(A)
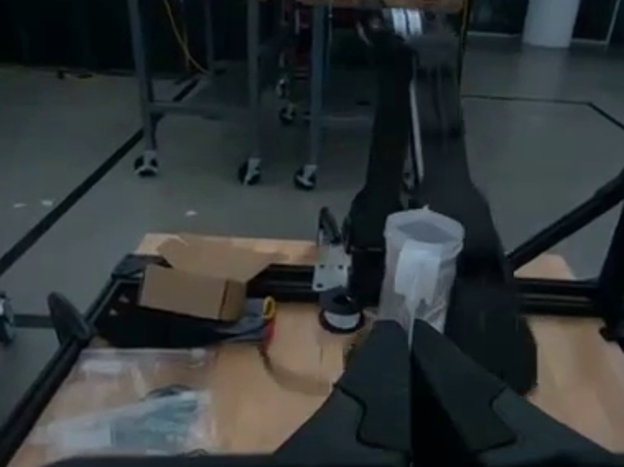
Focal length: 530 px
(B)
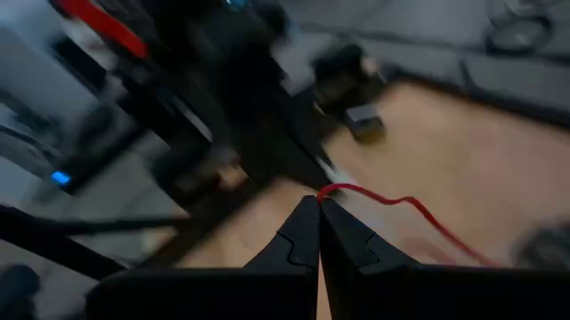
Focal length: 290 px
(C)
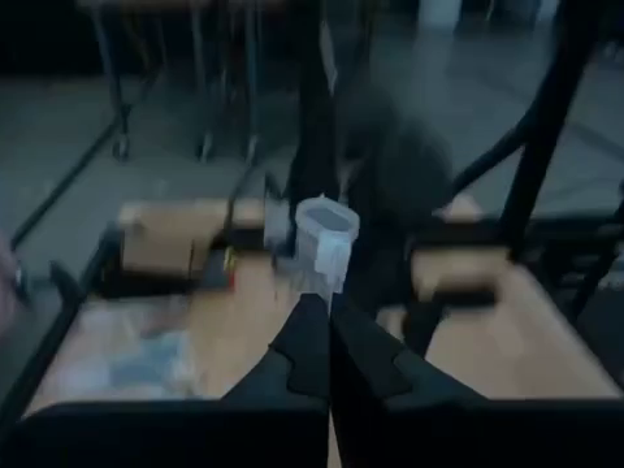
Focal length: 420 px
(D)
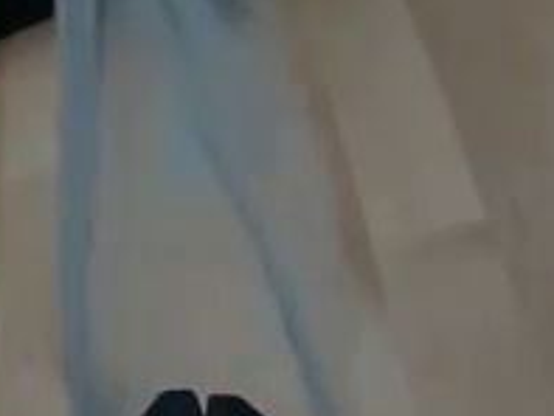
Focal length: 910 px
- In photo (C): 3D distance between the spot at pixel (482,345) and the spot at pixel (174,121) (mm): 3322
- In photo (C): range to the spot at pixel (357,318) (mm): 90
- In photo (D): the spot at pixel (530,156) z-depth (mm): 374
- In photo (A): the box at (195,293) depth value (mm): 647
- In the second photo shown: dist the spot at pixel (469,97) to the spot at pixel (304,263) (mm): 542
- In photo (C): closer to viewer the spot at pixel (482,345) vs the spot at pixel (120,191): spot at pixel (482,345)
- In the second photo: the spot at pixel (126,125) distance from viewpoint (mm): 848
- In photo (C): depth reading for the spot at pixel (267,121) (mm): 3396
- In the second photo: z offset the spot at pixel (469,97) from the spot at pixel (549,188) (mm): 141
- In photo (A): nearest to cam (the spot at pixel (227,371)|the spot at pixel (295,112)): spot at pixel (227,371)
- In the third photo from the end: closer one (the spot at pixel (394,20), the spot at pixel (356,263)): spot at pixel (356,263)
